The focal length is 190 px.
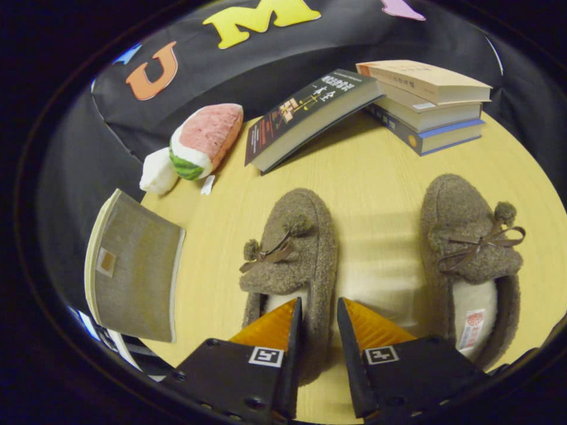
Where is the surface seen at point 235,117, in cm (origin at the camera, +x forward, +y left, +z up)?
(45.2, 14.6, 29.4)

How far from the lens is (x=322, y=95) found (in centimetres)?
26.4

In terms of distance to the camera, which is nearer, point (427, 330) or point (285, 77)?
point (427, 330)

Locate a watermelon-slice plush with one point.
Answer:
[203, 138]

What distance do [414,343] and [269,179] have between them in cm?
32.6

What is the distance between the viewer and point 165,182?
0.464 meters

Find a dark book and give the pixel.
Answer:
(307, 114)

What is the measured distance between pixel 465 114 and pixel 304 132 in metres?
0.287

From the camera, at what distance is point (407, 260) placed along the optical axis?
0.511 ft

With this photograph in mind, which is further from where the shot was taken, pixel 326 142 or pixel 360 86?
pixel 326 142

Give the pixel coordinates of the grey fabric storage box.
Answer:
[133, 271]

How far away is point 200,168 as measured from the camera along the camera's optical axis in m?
0.365

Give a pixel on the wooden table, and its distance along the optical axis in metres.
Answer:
[378,172], 0.243 metres

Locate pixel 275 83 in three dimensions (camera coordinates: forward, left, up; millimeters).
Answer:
(492, 59, 489)

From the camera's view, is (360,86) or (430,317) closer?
(430,317)

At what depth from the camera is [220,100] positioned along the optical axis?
1.823 feet

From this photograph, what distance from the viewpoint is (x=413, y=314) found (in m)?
0.119

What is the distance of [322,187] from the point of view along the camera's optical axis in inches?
10.56

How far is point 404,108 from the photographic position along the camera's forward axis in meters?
0.193

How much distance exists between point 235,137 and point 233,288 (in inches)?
16.69

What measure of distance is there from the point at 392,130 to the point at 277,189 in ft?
0.785
